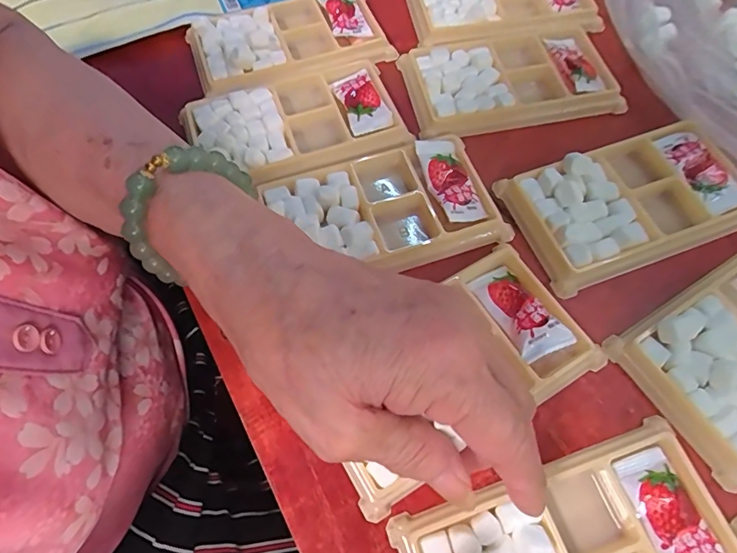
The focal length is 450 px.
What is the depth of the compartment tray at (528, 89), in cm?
31.0
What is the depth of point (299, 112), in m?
0.284
